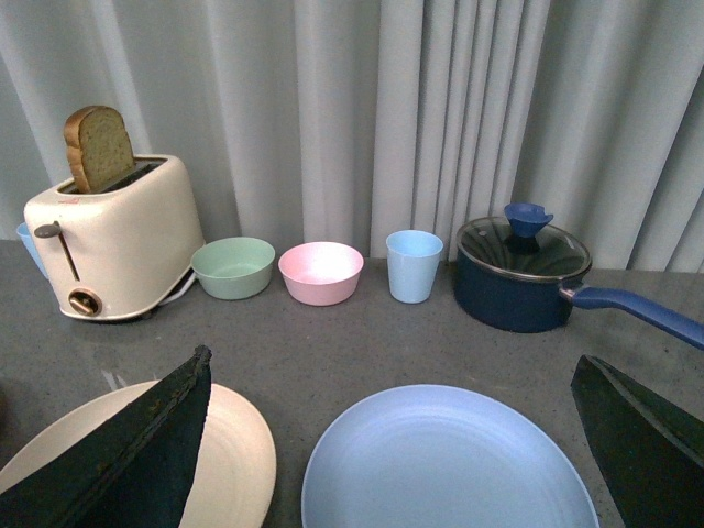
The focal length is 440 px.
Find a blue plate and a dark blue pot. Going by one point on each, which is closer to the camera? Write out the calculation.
Blue plate: at (446, 463), depth ≈ 38.4 cm
Dark blue pot: at (524, 274), depth ≈ 50.9 cm
Compare the depths: 38.4 < 50.9
Answer: blue plate
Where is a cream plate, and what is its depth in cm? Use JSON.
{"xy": [237, 451], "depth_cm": 38.2}
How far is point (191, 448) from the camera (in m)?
0.089
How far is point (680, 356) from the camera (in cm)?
51.3
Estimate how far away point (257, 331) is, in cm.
54.9
